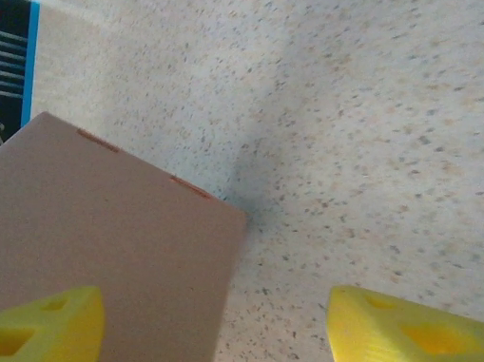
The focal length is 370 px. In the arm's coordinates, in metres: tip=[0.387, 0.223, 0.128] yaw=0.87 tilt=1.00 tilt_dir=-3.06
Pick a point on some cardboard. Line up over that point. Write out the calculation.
Cardboard: pixel (60, 212)
Spot straight below the gripper: (403, 271)
Error right in the image ≈ -0.065 m
Error up in the image ≈ 0.026 m
Image right, in the arm's axes = (cos(yaw), sin(yaw)) = (cos(0.87), sin(0.87)) = (0.645, 0.764)
Image up, in the arm's axes = (-sin(yaw), cos(yaw)) = (-0.764, 0.645)
Move = error right × image right + error up × image up = -0.065 × (0.645, 0.764) + 0.026 × (-0.764, 0.645) = (-0.062, -0.033) m
Target = tip + move = (0.387, 0.223) + (-0.062, -0.033) = (0.325, 0.190) m
Length of the move = √((-0.062)² + (-0.033)²) = 0.070 m
Lined up to begin with (within 0.02 m)? 0.070 ≥ 0.02, so no
